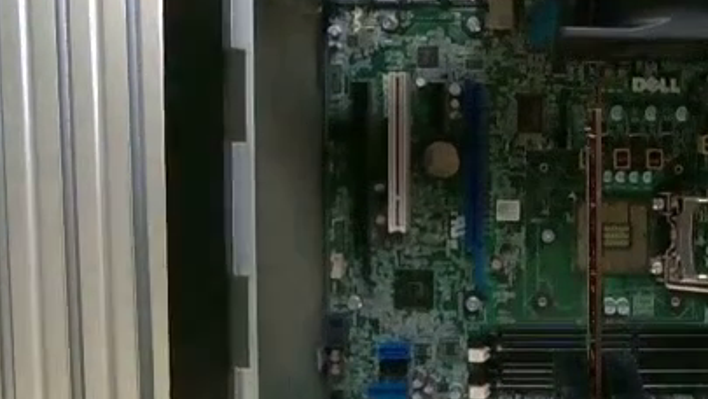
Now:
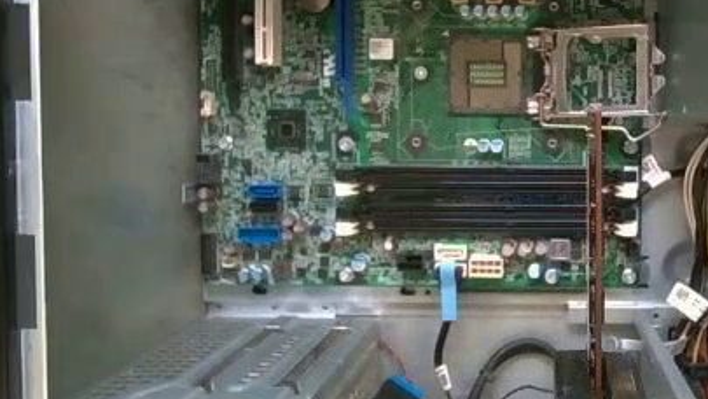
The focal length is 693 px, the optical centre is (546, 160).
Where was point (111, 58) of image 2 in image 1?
[269, 256]
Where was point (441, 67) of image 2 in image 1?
[567, 228]
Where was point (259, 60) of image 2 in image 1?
[393, 227]
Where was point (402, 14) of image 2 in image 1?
[529, 177]
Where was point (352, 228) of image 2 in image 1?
[484, 391]
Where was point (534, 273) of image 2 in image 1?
out of view
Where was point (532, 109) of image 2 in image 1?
[656, 269]
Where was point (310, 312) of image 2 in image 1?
out of view
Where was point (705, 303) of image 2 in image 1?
out of view
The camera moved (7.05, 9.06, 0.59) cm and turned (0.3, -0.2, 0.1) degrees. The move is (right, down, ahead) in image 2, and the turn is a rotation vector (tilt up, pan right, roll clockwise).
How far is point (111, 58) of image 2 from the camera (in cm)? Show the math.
Same point in image 1: (269, 256)
Lens distortion: small
Without the rotation = (269, 256) rotated by (-0.3, 0.2, -0.1) degrees = (272, 260)
Parallax in y = 260 - 58 = 202 px
Pixels from centre = 260 - 160 = 100 px
Depth = (focal length * move down - pixels from centre * move ahead) / parallax = (693 * 9.06 - 100 * 0.59) / 202 = (6278.58 - 59) / 202 = 6219.58 / 202 = 30.8 cm
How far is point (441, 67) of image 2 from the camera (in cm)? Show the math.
Same point in image 1: (567, 228)
Lens distortion: small
Without the rotation = (567, 228) rotated by (-0.3, 0.2, -0.1) degrees = (570, 232)
Parallax in y = 232 - 67 = 165 px
Pixels from centre = 232 - 160 = 72 px
Depth = (focal length * move down - pixels from centre * move ahead) / parallax = (693 * 9.06 - 72 * 0.59) / 165 = (6278.58 - 42.48) / 165 = 6236.1 / 165 = 37.8 cm
